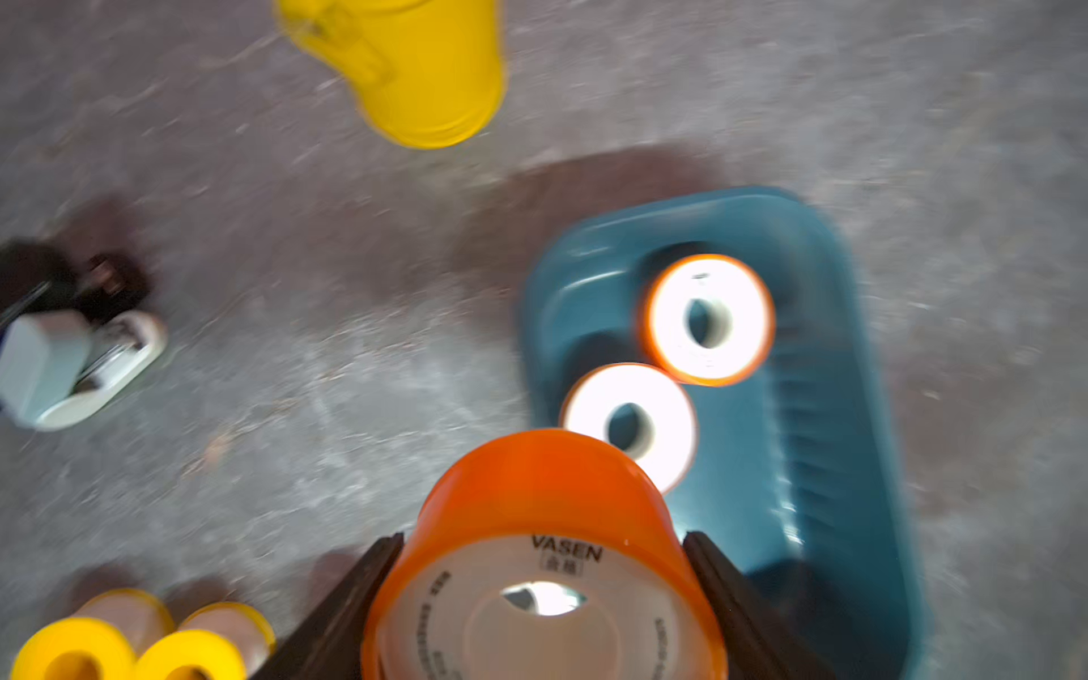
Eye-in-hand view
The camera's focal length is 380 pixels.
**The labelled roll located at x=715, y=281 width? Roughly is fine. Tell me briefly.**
Looks like 0.08 m.

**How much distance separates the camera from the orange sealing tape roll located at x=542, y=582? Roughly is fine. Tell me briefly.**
0.07 m.

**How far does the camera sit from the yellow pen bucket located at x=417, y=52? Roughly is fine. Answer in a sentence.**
I'd estimate 0.16 m.

